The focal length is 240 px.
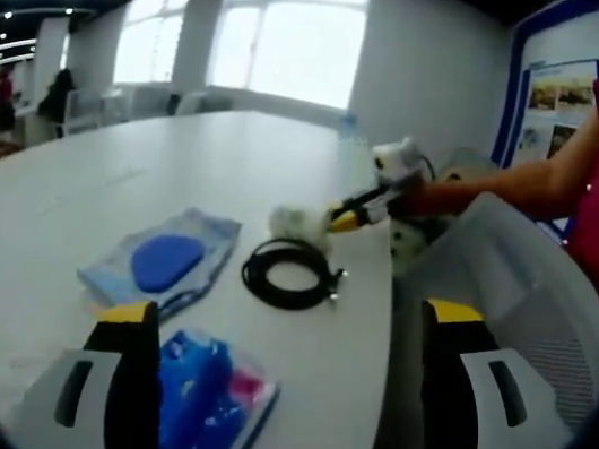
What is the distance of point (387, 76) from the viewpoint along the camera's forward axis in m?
1.847

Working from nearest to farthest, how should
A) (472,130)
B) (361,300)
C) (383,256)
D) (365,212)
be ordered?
(361,300)
(365,212)
(383,256)
(472,130)

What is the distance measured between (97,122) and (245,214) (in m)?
2.647

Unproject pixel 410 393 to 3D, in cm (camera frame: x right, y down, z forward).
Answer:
(11.6, 17.7, 18.3)

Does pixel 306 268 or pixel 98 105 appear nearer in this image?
pixel 306 268

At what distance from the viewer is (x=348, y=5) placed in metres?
1.602

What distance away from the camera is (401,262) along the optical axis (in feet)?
5.868

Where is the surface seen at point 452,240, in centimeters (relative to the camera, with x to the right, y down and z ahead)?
(21.2, 2.6, 28.4)

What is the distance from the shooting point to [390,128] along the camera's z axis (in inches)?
81.16

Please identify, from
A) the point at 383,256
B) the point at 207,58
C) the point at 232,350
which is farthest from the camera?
the point at 207,58

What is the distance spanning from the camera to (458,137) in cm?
185.8

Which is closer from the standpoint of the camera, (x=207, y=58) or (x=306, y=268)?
(x=306, y=268)

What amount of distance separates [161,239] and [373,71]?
233.1 cm

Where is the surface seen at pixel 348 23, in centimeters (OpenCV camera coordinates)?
(51.9, -195.5, 171.0)

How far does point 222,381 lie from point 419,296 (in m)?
0.259

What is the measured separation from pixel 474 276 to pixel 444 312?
206 mm

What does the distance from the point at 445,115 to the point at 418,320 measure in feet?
7.559

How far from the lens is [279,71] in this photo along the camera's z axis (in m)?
2.151

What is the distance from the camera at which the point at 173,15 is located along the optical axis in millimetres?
2013

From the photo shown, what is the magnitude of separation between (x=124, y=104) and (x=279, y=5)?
2054mm

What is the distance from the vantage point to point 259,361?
197mm

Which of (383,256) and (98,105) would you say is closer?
(383,256)

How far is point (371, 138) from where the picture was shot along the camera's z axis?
2.166 metres
